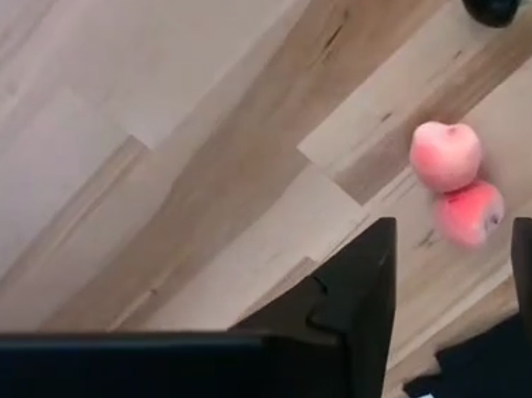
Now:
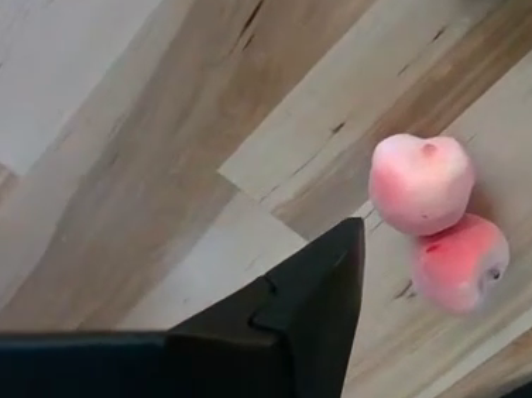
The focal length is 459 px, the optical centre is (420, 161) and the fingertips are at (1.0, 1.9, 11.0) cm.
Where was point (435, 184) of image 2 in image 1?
[456, 156]
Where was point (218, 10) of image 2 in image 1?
[309, 33]
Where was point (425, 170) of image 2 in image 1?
[450, 146]
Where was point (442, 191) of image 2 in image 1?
[461, 161]
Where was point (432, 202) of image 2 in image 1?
[454, 168]
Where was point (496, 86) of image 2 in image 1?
[496, 90]
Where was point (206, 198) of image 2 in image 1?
[286, 168]
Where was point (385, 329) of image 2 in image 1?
[411, 271]
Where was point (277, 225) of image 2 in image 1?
[336, 189]
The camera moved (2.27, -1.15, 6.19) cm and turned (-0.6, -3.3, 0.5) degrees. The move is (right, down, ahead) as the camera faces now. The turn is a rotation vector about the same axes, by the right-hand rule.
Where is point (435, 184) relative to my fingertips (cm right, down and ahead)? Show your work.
In image 1: (456, 156)
Lens distortion: small
Without the rotation = (456, 156) rotated by (0.6, 3.3, -0.5) degrees = (483, 151)
Shift in x = 483 - 435 = 48 px
Pixels from centre = 483 - 420 = 63 px
Depth = (focal length * move right - pixels from centre * move ahead) / shift = (459 * 2.27 - 63 * 6.19) / 48 = (1041.93 - 389.97) / 48 = 651.96 / 48 = 13.6 cm
Right of the camera = (x - centre x) * depth / focal length = (435 - 420) * 13.6 / 459 = 0.4 cm
Down from the camera = (y - centre y) * depth / focal length = (184 - 161) * 13.6 / 459 = 0.7 cm
From the fingertips = (right, down, depth) - fingertips = (0.4, 0.7, 13.6) - (1.0, 1.9, 11.0) = (-0.6, -1.2, 2.6) cm
Is that point where the fingertips would close? no
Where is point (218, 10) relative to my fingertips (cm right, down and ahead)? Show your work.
In image 1: (309, 33)
Lens distortion: small
Without the rotation = (309, 33) rotated by (0.6, 3.3, -0.5) degrees = (335, 30)
Shift in x = 335 - 218 = 117 px
Pixels from centre = 335 - 420 = -85 px
Depth = (focal length * move right - pixels from centre * move ahead) / shift = (459 * 2.27 - (-85) * 6.19) / 117 = (1041.93 - (-526.15)) / 117 = 1568.08 / 117 = 13.4 cm
Right of the camera = (x - centre x) * depth / focal length = (218 - 420) * 13.4 / 459 = -5.9 cm
Down from the camera = (y - centre y) * depth / focal length = (10 - 161) * 13.4 / 459 = -4.4 cm
From the fingertips = (right, down, depth) - fingertips = (-5.9, -4.4, 13.4) - (1.0, 1.9, 11.0) = (-6.9, -6.3, 2.4) cm
Is that point where the fingertips would close? no
